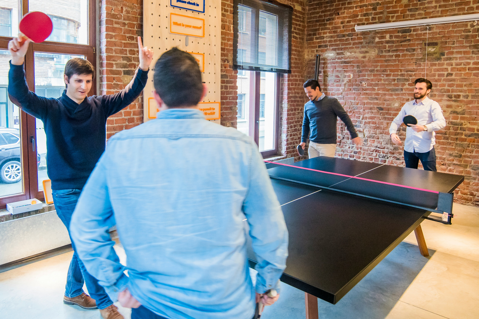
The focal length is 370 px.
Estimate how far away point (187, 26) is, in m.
4.04
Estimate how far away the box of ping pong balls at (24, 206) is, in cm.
322.3
